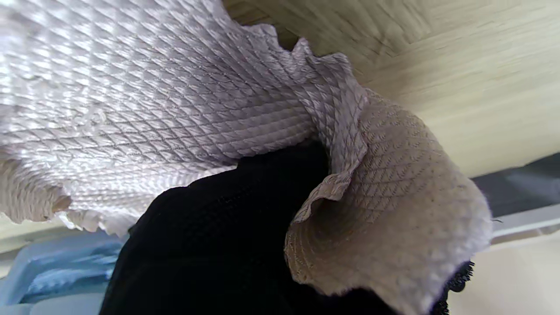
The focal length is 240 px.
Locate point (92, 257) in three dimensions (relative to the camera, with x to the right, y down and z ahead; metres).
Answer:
(-0.174, 0.092, 0.229)

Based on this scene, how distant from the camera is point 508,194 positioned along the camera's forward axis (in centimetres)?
48.8

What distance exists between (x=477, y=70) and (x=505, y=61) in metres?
0.012

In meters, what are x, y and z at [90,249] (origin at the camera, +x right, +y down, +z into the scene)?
(-0.170, 0.082, 0.222)

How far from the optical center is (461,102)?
136 millimetres

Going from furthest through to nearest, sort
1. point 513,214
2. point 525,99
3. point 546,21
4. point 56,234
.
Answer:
point 513,214 > point 56,234 > point 525,99 > point 546,21

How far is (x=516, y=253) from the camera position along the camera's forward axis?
462 mm

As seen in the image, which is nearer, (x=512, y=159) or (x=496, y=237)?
(x=512, y=159)

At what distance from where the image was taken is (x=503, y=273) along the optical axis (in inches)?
18.15

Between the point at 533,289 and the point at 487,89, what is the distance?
1.842 feet

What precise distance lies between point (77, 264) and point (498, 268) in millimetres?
688

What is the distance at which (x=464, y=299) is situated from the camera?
1.530ft

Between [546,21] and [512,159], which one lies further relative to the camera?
[512,159]

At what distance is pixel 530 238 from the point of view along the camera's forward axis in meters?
0.459

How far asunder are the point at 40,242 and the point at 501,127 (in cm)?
42.7

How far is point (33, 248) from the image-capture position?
221 millimetres

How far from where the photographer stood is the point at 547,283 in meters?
0.434

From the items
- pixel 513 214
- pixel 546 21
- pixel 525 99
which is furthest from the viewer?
pixel 513 214

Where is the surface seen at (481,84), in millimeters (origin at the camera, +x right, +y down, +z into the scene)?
(107, -40, 120)

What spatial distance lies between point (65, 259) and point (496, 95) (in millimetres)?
362

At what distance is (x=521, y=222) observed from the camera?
470mm

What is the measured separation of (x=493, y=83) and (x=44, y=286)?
0.380 meters
